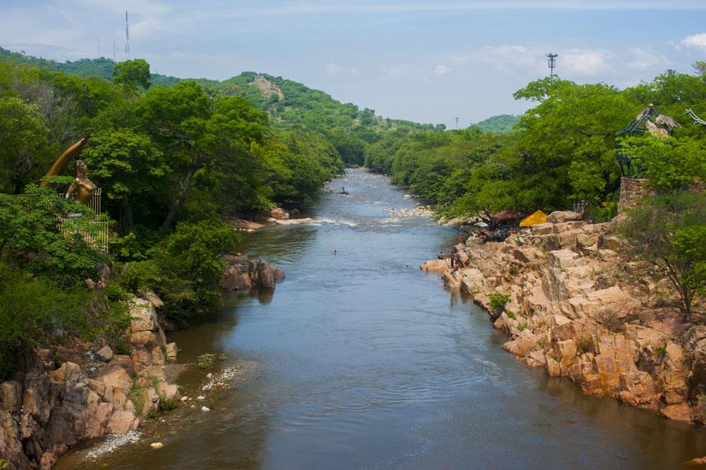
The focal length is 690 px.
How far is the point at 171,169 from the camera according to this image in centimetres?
3603

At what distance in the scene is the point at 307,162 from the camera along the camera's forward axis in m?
70.9

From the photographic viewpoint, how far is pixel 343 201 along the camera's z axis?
76.9 m

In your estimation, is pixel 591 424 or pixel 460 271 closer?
pixel 591 424

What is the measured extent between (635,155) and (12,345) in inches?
1014

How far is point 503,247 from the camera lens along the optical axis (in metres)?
38.3

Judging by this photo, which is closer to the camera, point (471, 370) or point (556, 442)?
point (556, 442)

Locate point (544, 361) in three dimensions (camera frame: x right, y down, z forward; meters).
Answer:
(6.94, 4.57, 24.94)

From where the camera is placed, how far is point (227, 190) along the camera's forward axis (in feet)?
155

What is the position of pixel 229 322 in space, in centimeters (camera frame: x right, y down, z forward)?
(-548, 386, 3058)

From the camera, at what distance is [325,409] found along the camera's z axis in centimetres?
2164

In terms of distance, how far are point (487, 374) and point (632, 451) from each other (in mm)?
6298

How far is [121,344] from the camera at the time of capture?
76.7ft

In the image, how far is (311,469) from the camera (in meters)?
18.1

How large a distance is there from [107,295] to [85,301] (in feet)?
13.8

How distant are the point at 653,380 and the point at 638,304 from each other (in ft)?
11.1

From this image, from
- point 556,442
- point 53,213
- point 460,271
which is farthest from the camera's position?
point 460,271

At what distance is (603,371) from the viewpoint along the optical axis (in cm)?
2250

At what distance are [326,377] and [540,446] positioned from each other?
7944mm

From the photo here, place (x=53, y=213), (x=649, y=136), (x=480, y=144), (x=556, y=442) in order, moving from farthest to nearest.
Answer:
(x=480, y=144)
(x=649, y=136)
(x=53, y=213)
(x=556, y=442)

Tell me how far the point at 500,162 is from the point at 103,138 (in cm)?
3041

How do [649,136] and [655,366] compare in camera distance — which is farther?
[649,136]

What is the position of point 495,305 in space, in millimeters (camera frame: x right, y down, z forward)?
(6463, 3205, 31297)
